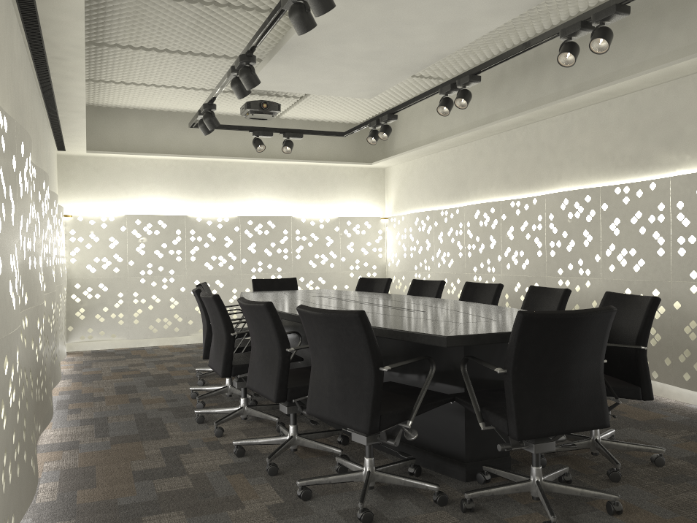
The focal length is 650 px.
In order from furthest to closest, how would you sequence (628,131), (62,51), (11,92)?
1. (628,131)
2. (62,51)
3. (11,92)

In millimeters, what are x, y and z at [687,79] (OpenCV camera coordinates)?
(2087, -1115, 3960)

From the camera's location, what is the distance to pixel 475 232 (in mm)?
6042

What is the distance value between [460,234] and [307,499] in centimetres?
416

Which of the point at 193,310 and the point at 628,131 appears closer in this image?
the point at 628,131

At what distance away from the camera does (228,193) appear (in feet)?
24.0

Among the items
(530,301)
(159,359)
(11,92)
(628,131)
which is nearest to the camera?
(11,92)

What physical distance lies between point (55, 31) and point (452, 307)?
2.42 m

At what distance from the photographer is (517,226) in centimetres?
547

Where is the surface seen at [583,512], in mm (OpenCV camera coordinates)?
(857, 914, 2355)

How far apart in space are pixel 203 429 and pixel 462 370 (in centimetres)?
174

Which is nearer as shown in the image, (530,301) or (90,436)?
(90,436)

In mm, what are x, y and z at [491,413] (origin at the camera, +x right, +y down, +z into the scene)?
(517, 547, 2337)

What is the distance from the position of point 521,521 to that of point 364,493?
1.85ft

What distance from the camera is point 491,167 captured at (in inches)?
233

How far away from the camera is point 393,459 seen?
301cm

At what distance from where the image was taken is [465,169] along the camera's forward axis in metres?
6.32

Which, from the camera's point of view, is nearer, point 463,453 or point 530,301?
point 463,453

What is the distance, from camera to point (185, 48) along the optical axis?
15.6 ft

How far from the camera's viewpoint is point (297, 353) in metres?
4.18

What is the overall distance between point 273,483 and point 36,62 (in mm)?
2564

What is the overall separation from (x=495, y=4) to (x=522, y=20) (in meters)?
1.29

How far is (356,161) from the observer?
789cm
